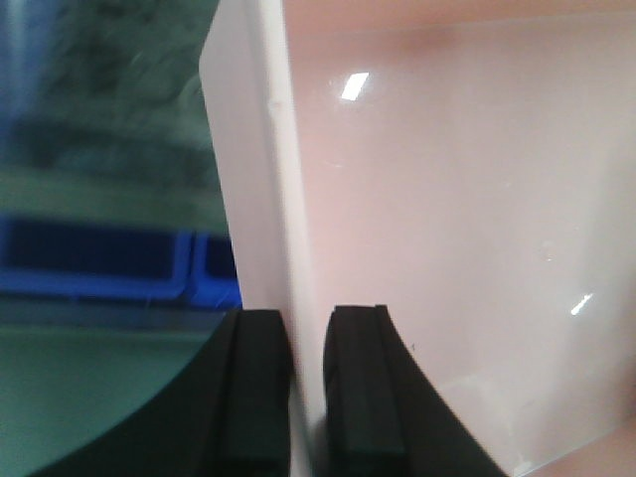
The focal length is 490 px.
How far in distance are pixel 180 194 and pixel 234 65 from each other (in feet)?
0.638

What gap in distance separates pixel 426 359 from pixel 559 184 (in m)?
0.109

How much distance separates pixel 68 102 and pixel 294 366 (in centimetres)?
26.2

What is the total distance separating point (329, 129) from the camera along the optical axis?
19.6cm

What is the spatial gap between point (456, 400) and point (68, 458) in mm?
196

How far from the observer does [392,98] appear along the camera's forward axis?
0.202 meters

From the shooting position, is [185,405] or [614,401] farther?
[614,401]

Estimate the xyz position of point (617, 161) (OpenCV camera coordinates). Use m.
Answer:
(0.160, -0.029, 0.254)

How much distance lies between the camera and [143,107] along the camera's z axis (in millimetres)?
312

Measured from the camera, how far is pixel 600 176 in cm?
25.1

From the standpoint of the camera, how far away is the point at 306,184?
197 millimetres

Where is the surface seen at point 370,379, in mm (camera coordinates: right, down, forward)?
(10, 27, 81)

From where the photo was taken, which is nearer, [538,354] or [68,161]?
[538,354]

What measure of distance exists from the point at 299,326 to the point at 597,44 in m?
0.231

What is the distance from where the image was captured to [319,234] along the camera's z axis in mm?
198

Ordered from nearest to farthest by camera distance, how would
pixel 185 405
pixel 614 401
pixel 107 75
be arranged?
pixel 185 405 < pixel 614 401 < pixel 107 75

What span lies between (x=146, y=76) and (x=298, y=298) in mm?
262

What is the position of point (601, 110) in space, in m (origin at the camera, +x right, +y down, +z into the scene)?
(0.147, -0.053, 0.247)

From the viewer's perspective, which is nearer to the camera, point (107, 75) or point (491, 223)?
point (491, 223)

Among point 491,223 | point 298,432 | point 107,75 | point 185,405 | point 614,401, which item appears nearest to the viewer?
point 185,405

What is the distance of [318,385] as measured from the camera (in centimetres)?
9.6

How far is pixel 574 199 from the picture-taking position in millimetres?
246

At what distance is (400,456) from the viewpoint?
6.6 centimetres
